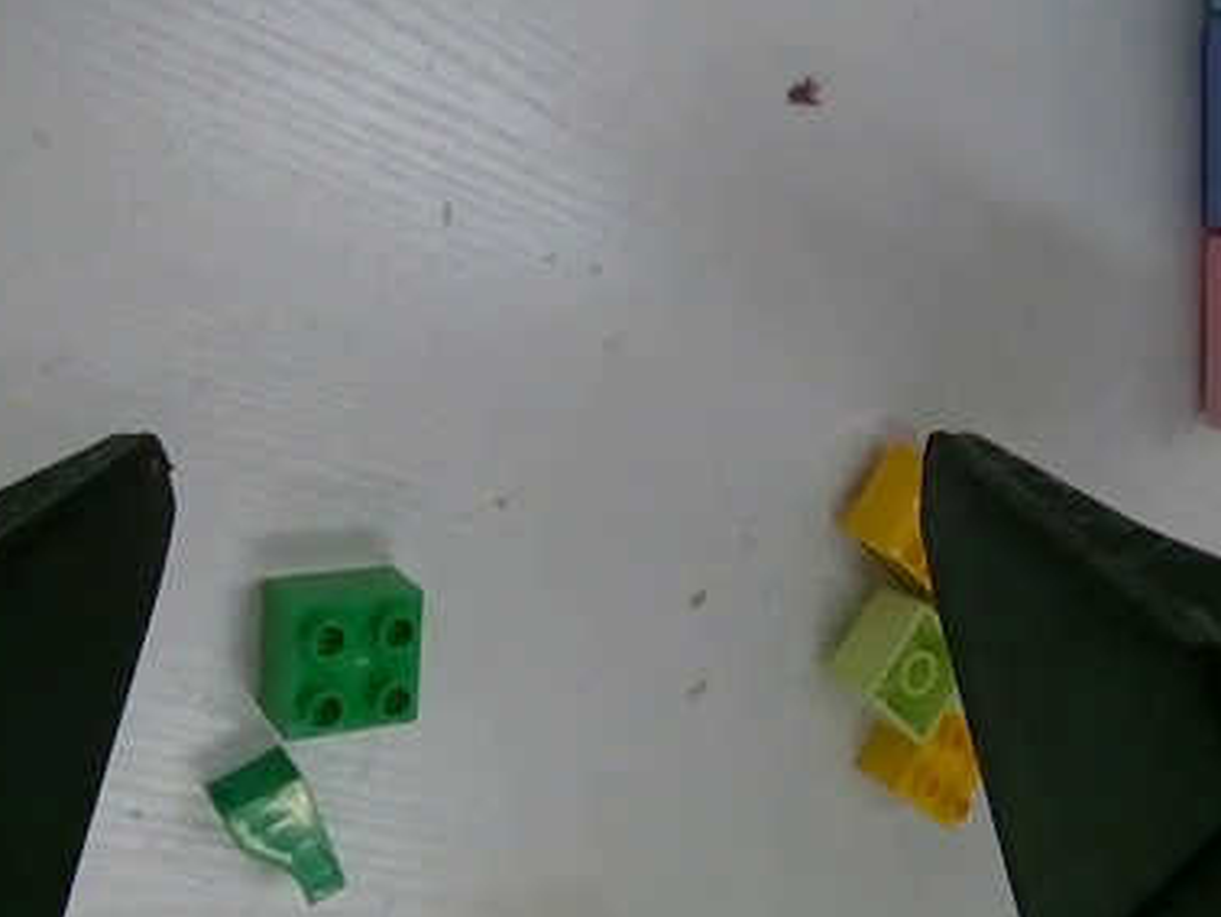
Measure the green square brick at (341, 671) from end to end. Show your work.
Physical size: about 3.4 cm
Edges: (341, 571), (341, 730)
Apparent size = 730 - 571 = 159 px
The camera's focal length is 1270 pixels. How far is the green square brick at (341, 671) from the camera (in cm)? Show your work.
Distance = focal length * physical size / apparent size = 1270 * 3.4 / 159 = 27.2 cm
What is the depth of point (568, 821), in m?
0.338
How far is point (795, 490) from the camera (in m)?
0.364
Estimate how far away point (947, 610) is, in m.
0.140
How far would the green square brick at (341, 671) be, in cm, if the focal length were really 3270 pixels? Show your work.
Distance = focal length * physical size / apparent size = 3270 * 3.4 / 159 = 69.9 cm
